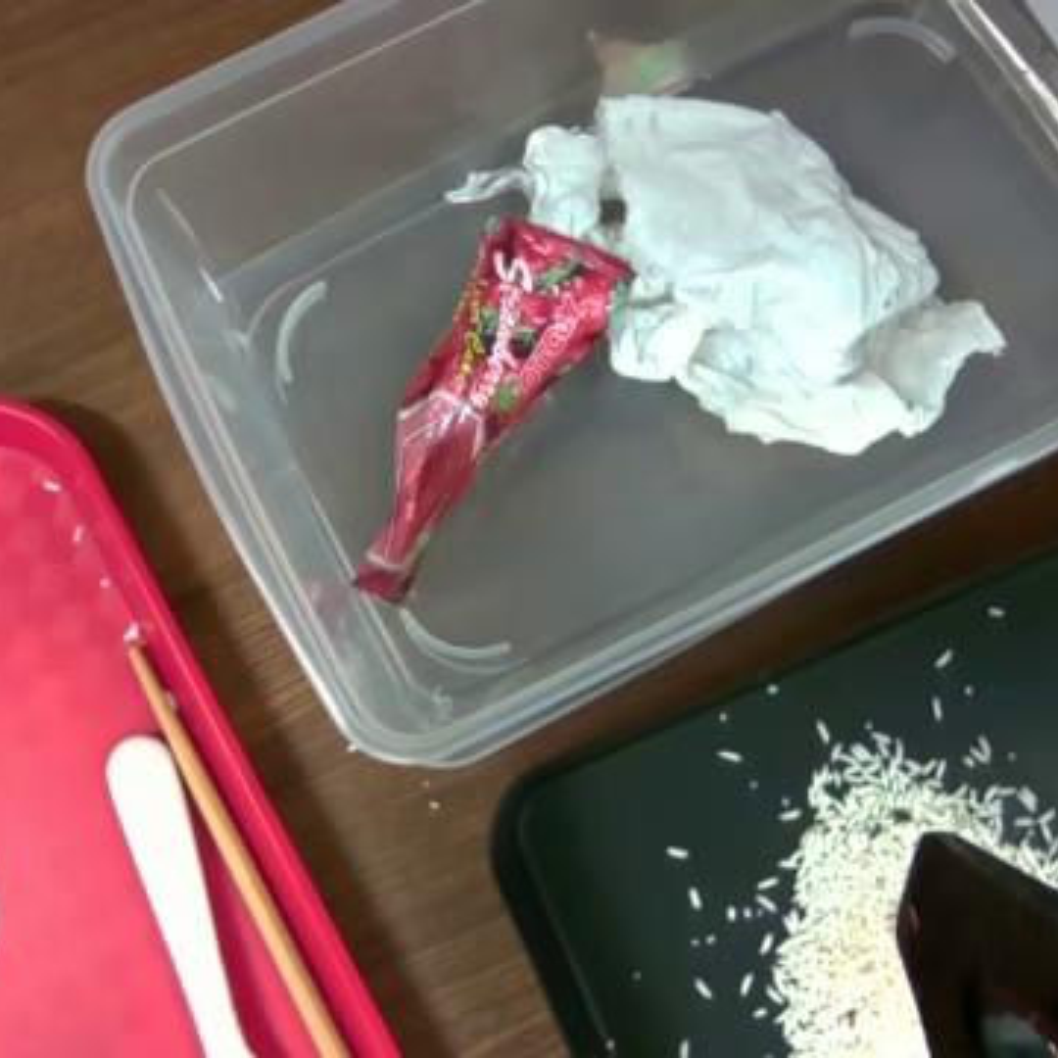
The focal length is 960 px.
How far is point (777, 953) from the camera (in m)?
0.30
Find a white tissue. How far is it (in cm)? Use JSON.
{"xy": [789, 318], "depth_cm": 27.4}
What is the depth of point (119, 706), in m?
0.32
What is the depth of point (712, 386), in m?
0.31
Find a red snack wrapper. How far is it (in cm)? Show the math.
Pixel: (548, 283)
Endpoints: (385, 597), (568, 238)
Apparent span = √((568 - 385)² + (597 - 238)²) = 403 px
Real span ≈ 13.3 cm
Distance = focal length · real span / apparent span = 960 · 13.3 / 403 = 31.7 cm
